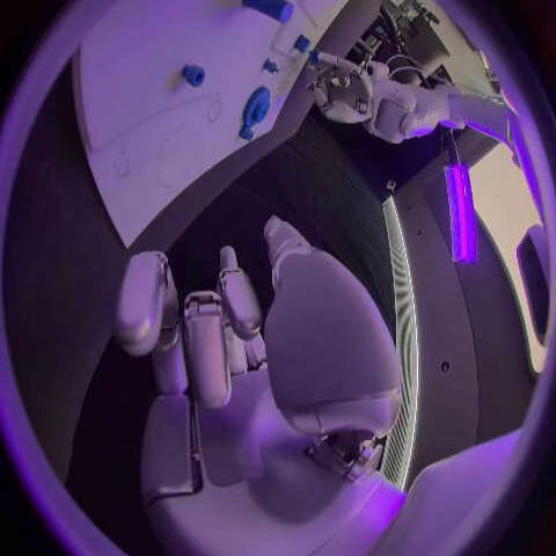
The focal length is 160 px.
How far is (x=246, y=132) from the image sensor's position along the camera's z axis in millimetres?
223

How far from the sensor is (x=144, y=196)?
12.2cm

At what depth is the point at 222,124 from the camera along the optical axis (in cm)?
17.0

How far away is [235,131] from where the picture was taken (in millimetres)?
211

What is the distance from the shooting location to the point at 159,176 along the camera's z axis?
0.128 m

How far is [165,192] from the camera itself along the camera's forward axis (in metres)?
0.153

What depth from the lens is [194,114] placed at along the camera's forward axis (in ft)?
0.376

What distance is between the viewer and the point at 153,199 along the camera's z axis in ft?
0.458

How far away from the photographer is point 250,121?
20.8 centimetres
